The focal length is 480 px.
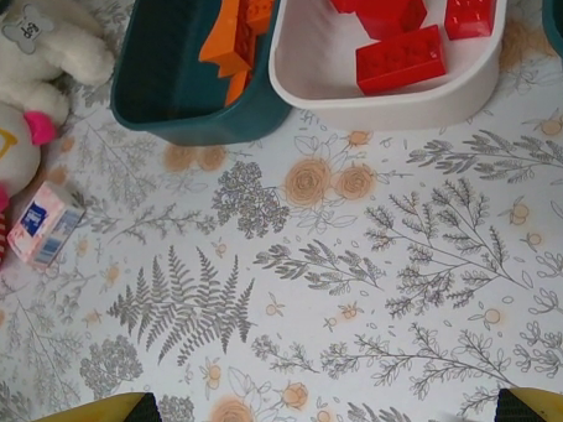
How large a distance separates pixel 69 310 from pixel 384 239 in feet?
1.053

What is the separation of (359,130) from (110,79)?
0.326 meters

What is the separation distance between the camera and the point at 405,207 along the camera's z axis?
1.110 feet

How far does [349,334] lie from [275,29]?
229 millimetres

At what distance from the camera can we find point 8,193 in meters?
0.544

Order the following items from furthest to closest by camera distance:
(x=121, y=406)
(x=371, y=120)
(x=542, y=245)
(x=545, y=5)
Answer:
1. (x=371, y=120)
2. (x=542, y=245)
3. (x=545, y=5)
4. (x=121, y=406)

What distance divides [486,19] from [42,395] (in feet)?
1.632

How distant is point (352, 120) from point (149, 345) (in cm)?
25.2

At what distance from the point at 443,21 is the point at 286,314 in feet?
0.833

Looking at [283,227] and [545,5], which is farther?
[283,227]

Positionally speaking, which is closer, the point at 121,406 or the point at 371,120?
the point at 121,406

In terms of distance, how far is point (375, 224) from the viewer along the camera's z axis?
1.134 ft

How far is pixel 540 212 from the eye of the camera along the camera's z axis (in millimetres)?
291

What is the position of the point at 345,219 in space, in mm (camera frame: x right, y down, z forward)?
(49, 7, 360)

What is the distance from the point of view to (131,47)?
0.460m

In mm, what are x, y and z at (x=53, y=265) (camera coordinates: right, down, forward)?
(-233, 56, 514)

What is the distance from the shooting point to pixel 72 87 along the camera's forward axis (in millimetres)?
602

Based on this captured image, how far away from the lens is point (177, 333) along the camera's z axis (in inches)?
15.96

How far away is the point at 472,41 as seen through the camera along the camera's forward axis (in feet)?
1.145

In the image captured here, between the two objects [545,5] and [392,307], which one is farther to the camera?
[392,307]

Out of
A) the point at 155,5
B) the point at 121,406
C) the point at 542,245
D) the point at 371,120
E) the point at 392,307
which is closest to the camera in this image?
the point at 121,406

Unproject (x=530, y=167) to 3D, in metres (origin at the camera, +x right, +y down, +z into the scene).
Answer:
(0.162, -0.028, 0.303)

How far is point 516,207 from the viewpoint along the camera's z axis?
11.78 inches
